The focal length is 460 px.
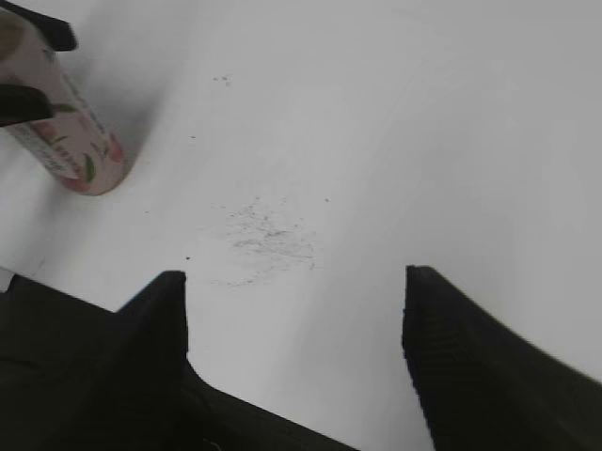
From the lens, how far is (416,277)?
0.362 ft

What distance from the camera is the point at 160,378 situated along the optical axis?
0.323 feet

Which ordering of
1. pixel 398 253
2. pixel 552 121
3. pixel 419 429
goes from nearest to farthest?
pixel 419 429, pixel 398 253, pixel 552 121

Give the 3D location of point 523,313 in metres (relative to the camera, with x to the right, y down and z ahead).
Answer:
(0.185, 0.089, 0.392)

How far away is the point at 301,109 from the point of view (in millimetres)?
472

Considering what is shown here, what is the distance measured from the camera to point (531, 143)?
458 millimetres

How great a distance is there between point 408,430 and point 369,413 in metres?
0.032

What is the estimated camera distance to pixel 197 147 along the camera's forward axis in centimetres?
45.3

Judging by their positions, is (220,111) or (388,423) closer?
(388,423)

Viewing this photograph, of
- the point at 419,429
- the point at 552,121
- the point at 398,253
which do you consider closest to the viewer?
the point at 419,429

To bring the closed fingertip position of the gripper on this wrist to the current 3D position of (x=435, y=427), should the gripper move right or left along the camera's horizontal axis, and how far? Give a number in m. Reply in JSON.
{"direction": "right", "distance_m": 0.030}

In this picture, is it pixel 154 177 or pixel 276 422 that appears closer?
pixel 276 422

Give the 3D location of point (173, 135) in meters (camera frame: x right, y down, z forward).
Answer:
(-0.128, -0.072, 0.458)

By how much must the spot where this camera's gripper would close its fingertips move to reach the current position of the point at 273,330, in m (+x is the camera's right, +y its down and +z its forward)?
(-0.024, 0.076, 0.264)

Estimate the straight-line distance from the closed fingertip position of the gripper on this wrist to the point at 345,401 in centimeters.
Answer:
27.7

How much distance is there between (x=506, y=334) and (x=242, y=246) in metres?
0.340

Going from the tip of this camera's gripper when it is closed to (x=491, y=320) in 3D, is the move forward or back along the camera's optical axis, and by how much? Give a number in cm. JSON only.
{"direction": "back", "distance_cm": 3.0}

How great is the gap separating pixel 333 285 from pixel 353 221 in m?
0.063

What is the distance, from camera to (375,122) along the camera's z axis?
0.467 meters

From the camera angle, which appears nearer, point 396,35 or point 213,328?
point 213,328

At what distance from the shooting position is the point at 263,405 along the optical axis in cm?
36.2

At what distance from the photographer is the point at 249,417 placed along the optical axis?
14.08 inches

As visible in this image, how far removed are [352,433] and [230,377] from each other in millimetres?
103

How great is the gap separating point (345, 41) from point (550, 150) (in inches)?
9.40

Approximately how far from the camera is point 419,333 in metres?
0.107

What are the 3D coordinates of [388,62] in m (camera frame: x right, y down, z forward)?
(0.092, -0.157, 0.497)

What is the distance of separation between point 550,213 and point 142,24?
18.22 inches
